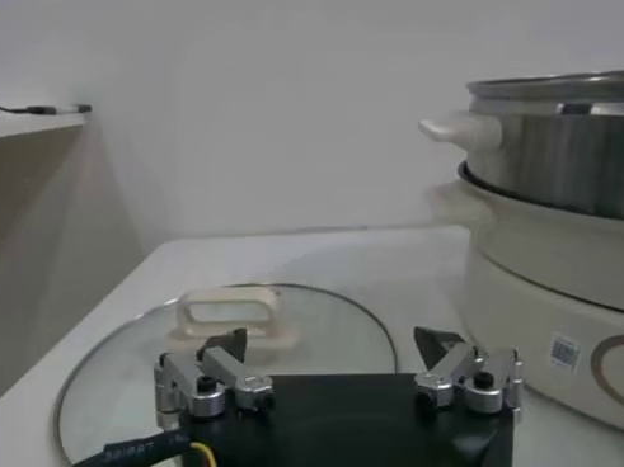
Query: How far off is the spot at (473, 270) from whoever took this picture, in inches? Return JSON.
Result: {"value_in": 13.9}
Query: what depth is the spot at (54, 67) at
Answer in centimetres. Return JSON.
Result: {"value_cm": 61.6}
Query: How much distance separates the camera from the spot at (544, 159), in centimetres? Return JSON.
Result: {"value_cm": 25.6}
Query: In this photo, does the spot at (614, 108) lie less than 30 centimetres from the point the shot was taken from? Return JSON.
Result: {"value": true}
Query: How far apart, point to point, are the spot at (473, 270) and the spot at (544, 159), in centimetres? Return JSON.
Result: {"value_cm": 12.4}
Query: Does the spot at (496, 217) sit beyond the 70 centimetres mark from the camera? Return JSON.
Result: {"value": false}
